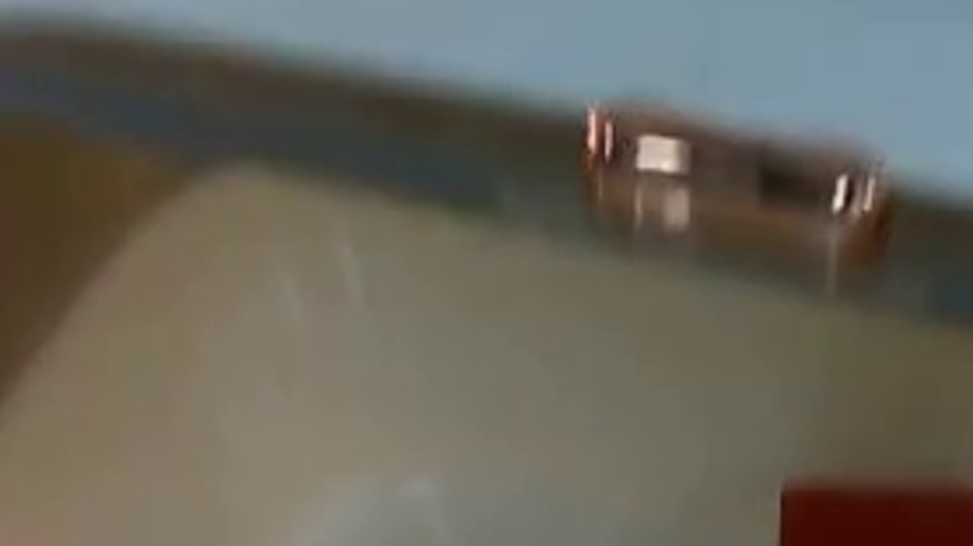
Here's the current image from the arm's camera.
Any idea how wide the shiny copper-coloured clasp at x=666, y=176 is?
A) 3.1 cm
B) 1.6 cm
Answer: B
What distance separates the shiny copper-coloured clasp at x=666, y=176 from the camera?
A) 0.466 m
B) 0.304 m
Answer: B
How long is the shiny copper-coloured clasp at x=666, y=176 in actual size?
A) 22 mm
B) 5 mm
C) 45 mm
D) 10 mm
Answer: C
